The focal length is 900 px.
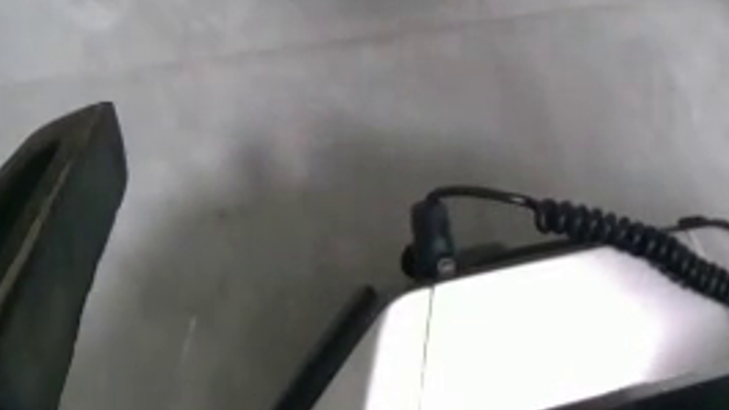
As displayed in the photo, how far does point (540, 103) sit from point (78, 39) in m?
0.41

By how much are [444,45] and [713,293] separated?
0.35m

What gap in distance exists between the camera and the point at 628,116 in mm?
842

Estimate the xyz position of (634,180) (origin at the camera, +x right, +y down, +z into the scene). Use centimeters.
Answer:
(25.5, -2.4, 83.9)

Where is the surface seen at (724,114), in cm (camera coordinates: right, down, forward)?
(35.4, -8.9, 86.5)

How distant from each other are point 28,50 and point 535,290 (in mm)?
456

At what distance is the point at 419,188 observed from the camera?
79.1 centimetres

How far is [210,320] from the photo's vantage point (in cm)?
74.7

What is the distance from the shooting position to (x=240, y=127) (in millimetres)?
761

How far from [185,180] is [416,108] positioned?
21.1 centimetres

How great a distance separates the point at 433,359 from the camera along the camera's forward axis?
1.731 feet

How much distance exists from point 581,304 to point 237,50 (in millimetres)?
380

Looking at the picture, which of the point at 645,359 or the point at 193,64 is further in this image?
the point at 193,64

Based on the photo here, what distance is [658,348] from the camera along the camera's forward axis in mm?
555

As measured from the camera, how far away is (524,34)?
32.50 inches

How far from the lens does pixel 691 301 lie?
55.9 centimetres

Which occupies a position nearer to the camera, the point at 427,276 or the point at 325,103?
the point at 427,276

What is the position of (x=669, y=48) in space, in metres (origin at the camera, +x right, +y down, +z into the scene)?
(0.297, -0.153, 0.858)

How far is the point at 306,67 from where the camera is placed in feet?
2.55

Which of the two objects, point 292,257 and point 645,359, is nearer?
point 645,359

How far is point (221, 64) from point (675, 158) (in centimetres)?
43.6
